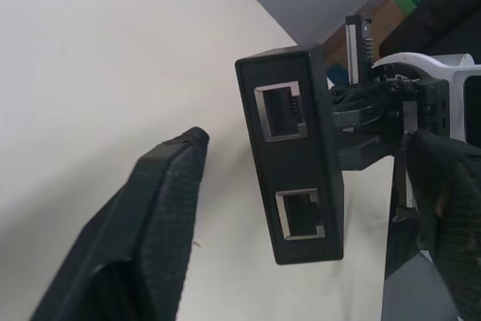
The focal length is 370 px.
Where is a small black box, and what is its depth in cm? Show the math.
Pixel: (281, 81)
Endpoints: (277, 49), (315, 261)
Span in pixels = sqrt((315 - 277)^2 + (261 - 49)^2) = 215 px
True span ≈ 6.8 cm
Depth = focal length * true span / span in pixels = 370 * 6.8 / 215 = 11.7 cm
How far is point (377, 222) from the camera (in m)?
0.44
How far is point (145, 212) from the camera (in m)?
0.06
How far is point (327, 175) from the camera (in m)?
0.11
